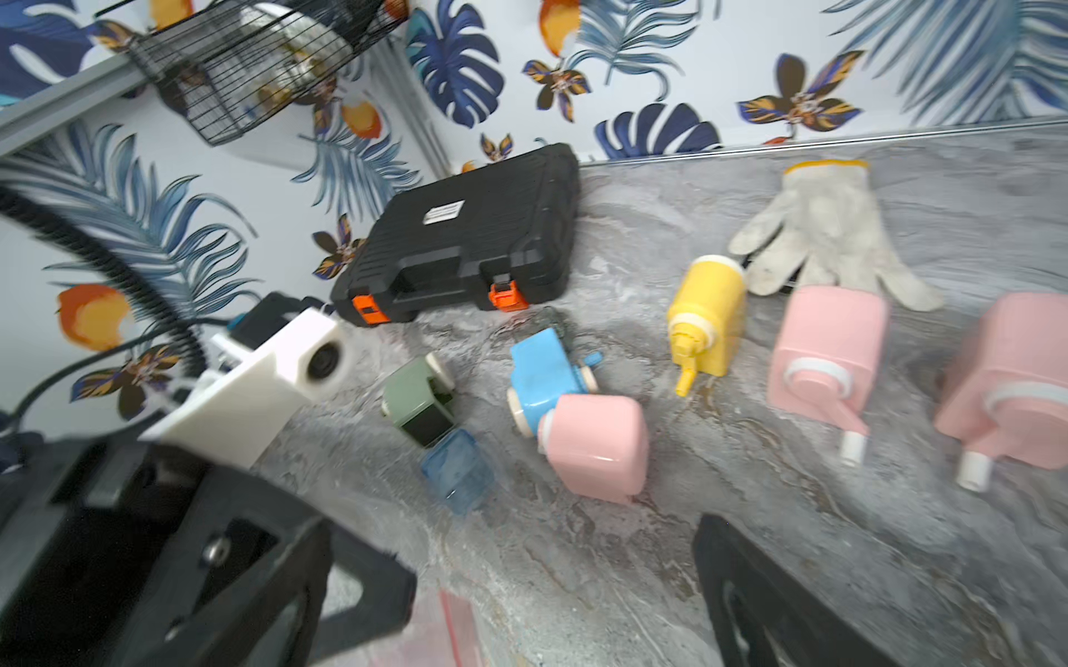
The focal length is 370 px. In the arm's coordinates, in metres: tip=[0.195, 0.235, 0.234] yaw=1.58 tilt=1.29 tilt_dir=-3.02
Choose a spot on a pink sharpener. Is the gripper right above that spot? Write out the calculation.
Pink sharpener: at (829, 346)
Spot straight below the gripper: (646, 663)
Gap right in the picture ≈ 0.161 m
Gap up in the picture ≈ 0.138 m
Picture right, in the arm's axes = (cos(yaw), sin(yaw)) = (cos(1.58), sin(1.58)) = (-0.009, 1.000)
Picture up, in the arm's axes = (-sin(yaw), cos(yaw)) = (-1.000, -0.009)
Move = gap right × picture right + gap up × picture up = 0.161 × (-0.009, 1.000) + 0.138 × (-1.000, -0.009) = (-0.139, 0.160) m
Target = tip + move = (0.195, 0.235) + (-0.139, 0.160) = (0.056, 0.395) m
Distance to move = √((-0.139)² + 0.160²) = 0.212 m
Lined up (within 0.02 m)? 0.212 ≥ 0.02, so no
